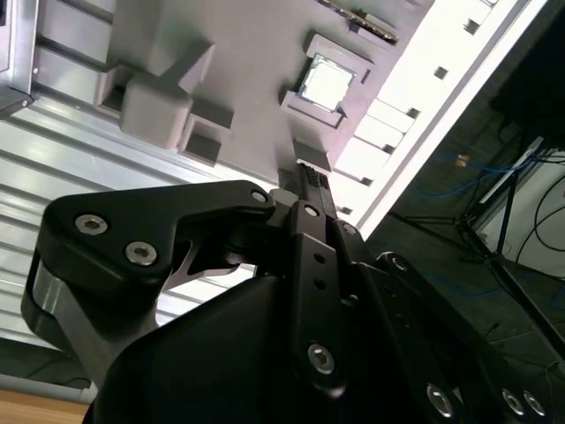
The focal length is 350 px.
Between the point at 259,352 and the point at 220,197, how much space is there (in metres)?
0.052

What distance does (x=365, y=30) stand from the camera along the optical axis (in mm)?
254

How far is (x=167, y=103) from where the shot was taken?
0.540 ft

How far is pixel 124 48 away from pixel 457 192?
1382 mm

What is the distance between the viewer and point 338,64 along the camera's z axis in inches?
11.00

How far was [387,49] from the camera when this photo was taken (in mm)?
264

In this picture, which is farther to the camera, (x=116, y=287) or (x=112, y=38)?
(x=112, y=38)

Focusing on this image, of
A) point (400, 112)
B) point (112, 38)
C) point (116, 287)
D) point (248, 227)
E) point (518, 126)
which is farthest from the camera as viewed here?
point (518, 126)

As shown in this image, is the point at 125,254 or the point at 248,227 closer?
the point at 125,254

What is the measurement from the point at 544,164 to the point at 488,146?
7.31 inches

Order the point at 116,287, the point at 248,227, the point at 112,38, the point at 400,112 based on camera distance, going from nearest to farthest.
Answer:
1. the point at 116,287
2. the point at 248,227
3. the point at 112,38
4. the point at 400,112

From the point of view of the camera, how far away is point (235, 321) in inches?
2.87

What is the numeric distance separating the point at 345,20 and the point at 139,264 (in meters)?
0.268

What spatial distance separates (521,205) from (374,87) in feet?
4.093

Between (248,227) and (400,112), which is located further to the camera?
(400,112)

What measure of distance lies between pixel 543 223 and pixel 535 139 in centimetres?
45.0

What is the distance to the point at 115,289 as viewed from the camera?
2.73 inches

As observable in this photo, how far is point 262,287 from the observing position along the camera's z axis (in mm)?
86

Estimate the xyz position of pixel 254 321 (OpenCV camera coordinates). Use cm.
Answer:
(-0.6, 2.4, 7.5)

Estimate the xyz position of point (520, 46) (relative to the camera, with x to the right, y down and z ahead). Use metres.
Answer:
(0.754, -0.517, 1.090)

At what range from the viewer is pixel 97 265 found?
69 millimetres

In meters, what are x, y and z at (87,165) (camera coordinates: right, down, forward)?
(-0.191, -0.044, 0.341)

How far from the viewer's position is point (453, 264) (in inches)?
61.84
